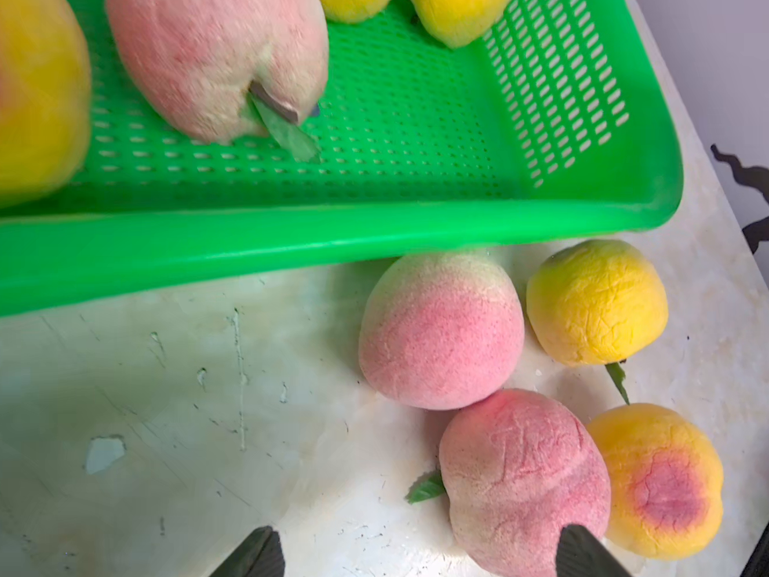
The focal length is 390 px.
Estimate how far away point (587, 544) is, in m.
0.084
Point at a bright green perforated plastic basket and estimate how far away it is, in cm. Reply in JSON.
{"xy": [509, 139], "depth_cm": 29.4}
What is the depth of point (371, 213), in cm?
10.7
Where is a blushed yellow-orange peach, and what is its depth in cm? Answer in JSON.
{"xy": [659, 453], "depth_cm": 19.8}
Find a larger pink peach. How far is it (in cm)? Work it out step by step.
Position in the image: (524, 472)
Edge pixels: (450, 500), (607, 469)
Size in the image = √((607 - 450)² + (500 - 469)²) = 160 px
Physical size ≈ 6.9 cm
Distance from the camera = focal length × physical size / size in the image = 390 × 6.9 / 160 = 16.8 cm
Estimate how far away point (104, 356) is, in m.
0.147
